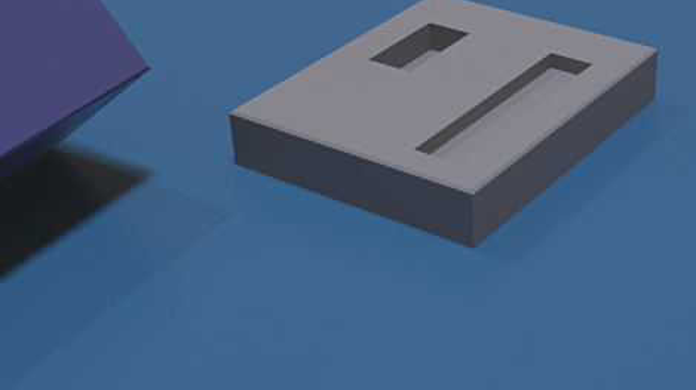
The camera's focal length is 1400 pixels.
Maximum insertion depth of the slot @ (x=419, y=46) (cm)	0.6
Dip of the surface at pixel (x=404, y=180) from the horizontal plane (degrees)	89
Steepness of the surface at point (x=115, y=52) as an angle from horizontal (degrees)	51
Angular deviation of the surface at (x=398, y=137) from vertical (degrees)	90
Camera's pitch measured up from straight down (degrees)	59
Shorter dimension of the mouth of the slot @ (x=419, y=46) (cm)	0.9
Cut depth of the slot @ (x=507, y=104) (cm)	0.3
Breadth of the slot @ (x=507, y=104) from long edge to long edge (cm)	0.9
